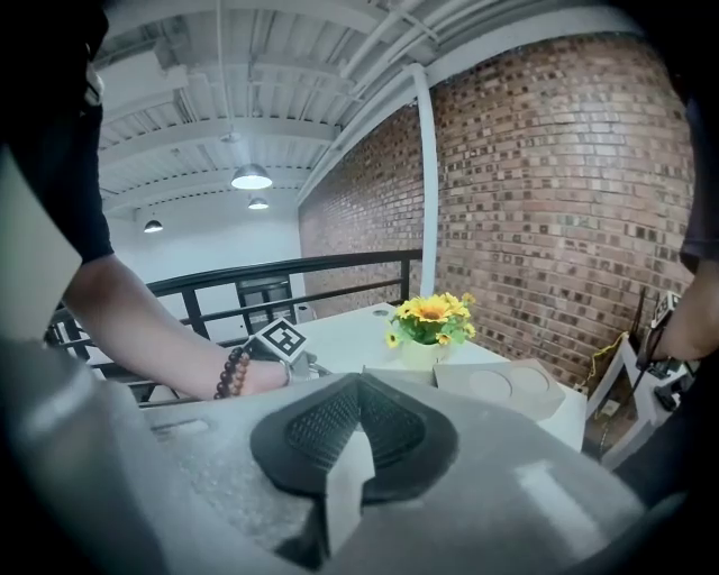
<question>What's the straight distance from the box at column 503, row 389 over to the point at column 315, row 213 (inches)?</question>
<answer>Around 166.4 inches, point to point.</answer>
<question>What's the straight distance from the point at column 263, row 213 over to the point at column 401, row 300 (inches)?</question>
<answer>Around 202.7 inches, point to point.</answer>
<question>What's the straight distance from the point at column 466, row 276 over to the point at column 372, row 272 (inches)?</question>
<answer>Around 46.1 inches, point to point.</answer>
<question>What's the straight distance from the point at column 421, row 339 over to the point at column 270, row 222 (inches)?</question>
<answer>Around 223.4 inches, point to point.</answer>
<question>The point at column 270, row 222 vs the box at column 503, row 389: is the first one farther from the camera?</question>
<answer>yes</answer>
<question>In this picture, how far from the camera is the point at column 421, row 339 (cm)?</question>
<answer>It's roughly 36.5 centimetres from the lens.</answer>
